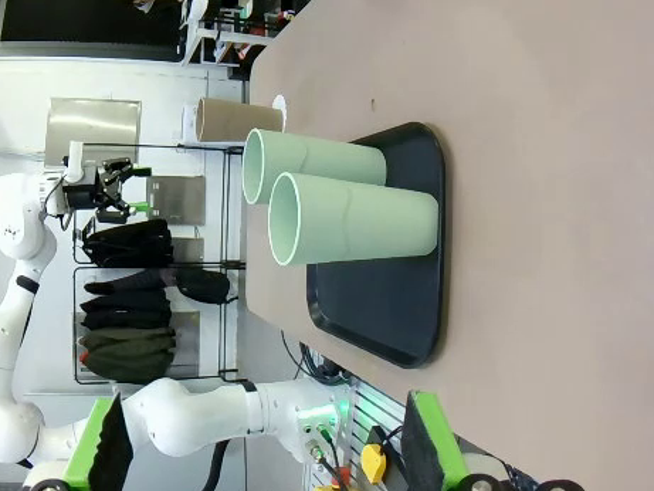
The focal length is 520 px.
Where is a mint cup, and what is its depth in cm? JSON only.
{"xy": [324, 219], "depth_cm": 44.4}
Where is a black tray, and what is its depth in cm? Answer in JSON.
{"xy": [380, 304], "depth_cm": 61.3}
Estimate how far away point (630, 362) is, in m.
0.28
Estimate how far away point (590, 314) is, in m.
0.32
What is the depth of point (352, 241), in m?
0.46
